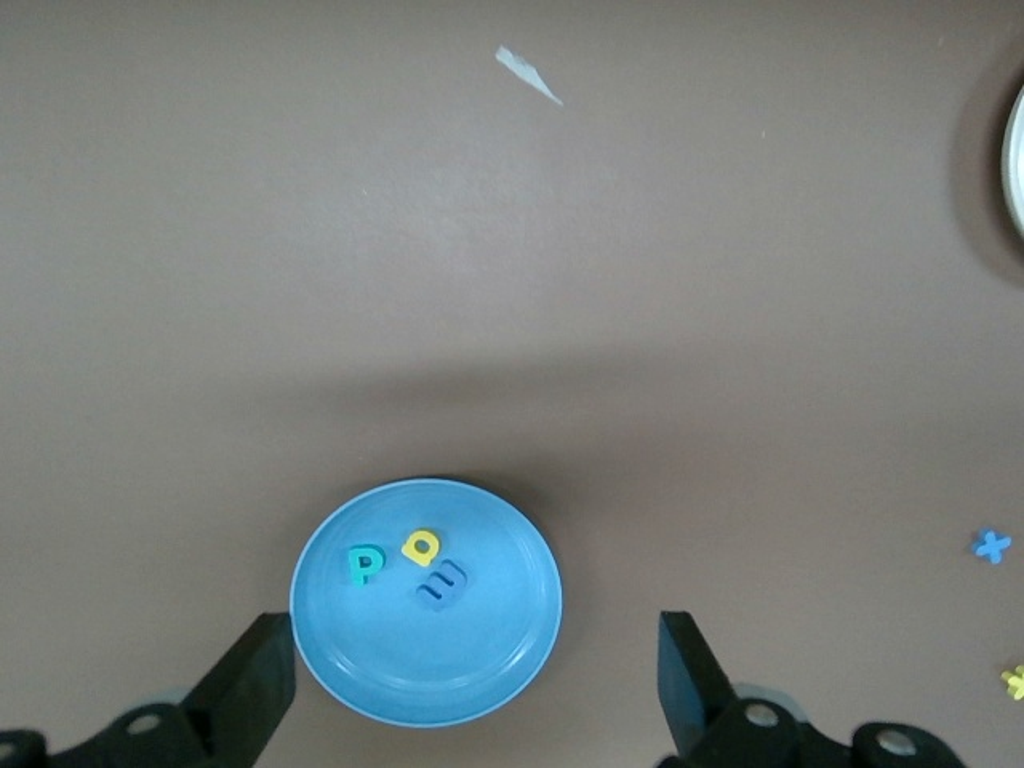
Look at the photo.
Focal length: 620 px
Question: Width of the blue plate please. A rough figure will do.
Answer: 20cm.

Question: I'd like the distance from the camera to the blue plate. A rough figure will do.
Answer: 48cm.

